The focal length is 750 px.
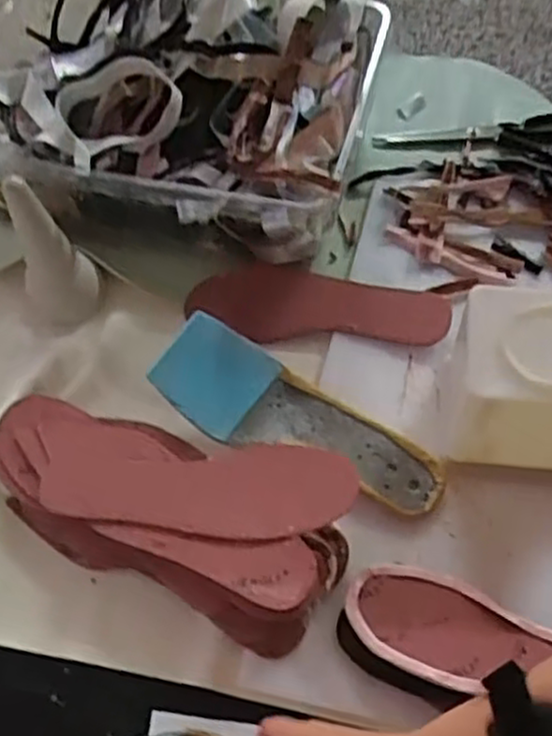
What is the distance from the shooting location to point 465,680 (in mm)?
472

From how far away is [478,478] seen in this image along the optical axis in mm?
580

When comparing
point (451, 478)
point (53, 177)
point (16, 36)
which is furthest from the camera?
point (16, 36)

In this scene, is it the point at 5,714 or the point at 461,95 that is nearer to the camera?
the point at 5,714

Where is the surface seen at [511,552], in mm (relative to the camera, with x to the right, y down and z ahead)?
(184, 145, 558)

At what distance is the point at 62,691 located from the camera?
53.0 centimetres

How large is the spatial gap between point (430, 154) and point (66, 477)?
1.558 feet

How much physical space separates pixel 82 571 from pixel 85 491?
7.0 centimetres

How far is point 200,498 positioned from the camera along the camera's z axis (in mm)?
544

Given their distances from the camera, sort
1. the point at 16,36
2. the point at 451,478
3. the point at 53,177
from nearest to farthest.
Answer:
the point at 451,478 → the point at 53,177 → the point at 16,36

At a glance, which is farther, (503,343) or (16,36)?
(16,36)

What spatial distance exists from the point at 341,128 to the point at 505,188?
0.559 ft

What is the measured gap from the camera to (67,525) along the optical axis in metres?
0.561

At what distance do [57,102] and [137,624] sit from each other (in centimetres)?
47.5

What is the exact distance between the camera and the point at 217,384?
60.4 centimetres

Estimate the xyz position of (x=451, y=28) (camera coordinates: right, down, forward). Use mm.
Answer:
(451, -845, 2024)

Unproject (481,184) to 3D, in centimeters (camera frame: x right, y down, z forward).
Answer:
(19.5, -16.8, 72.8)

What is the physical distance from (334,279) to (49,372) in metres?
0.261

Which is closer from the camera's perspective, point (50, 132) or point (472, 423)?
point (472, 423)

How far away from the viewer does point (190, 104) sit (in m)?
0.722

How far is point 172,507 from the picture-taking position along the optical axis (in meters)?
0.544

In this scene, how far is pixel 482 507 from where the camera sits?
22.55 inches

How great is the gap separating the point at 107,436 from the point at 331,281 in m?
0.244
